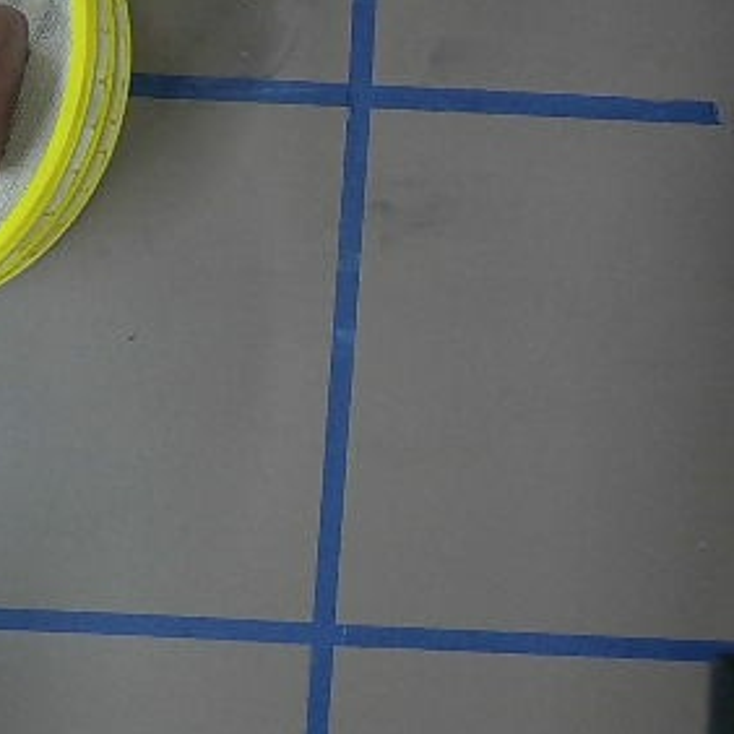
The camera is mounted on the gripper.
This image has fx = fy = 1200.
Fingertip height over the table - 36.3 centimeters
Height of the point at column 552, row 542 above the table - 0.0 centimeters
